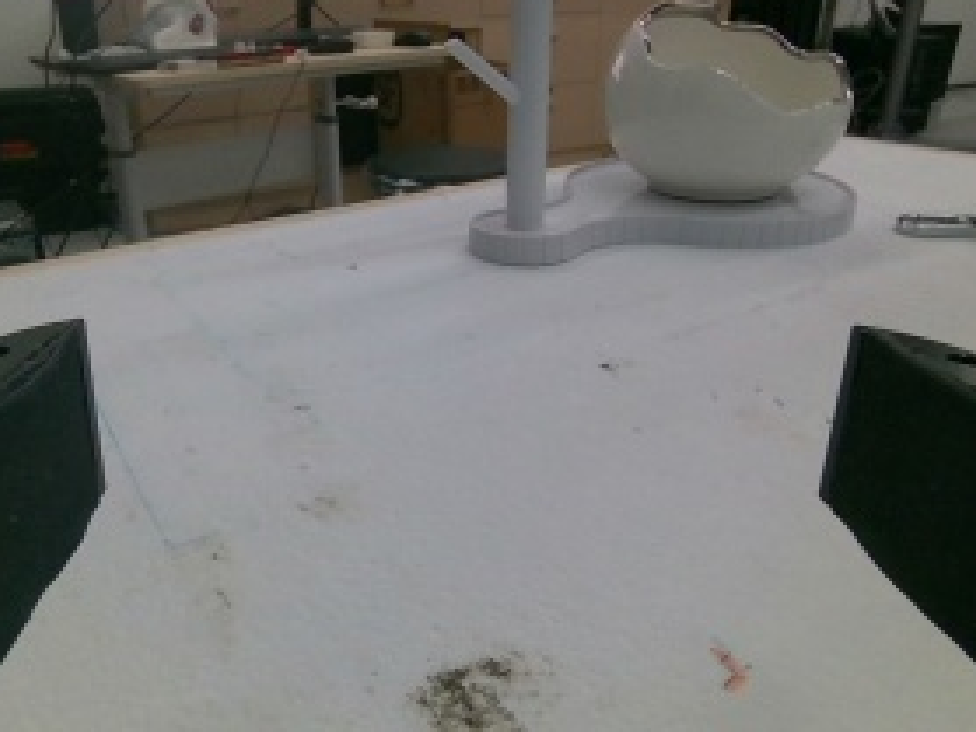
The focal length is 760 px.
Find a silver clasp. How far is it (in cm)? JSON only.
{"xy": [963, 225], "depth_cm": 42.0}
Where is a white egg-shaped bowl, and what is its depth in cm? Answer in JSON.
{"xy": [725, 103], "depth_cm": 39.3}
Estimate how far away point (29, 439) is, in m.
0.08
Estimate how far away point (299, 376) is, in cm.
28.8
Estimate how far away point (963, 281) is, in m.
0.35
